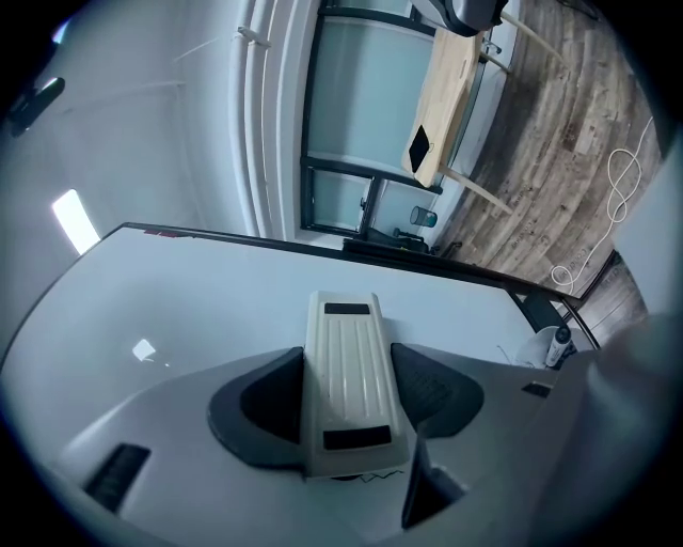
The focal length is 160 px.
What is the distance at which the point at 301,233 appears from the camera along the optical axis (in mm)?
2253

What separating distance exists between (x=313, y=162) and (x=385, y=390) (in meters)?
2.140

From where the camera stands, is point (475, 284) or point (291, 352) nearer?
point (291, 352)

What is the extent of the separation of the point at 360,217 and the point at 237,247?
7.144ft

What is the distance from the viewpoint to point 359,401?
0.074 metres

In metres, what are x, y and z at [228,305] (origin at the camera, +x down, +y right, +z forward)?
(0.031, -0.111, 0.136)

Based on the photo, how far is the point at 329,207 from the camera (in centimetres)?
213.5

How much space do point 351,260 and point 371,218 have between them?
2.118m

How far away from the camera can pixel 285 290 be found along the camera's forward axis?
0.164m

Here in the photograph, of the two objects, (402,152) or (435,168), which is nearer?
(435,168)

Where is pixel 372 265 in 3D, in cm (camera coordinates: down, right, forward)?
(-1.0, 4.2, 22.0)

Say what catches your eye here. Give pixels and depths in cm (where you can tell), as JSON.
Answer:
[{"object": "board", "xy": [192, 299]}, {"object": "eraser", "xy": [345, 363], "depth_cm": 8.5}]

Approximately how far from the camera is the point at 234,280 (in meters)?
0.160

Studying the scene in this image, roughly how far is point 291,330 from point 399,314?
0.295 feet

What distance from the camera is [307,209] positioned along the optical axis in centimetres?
210.4

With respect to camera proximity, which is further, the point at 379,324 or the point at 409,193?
the point at 409,193

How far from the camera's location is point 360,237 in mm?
2133

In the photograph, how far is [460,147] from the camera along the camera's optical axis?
1248 mm
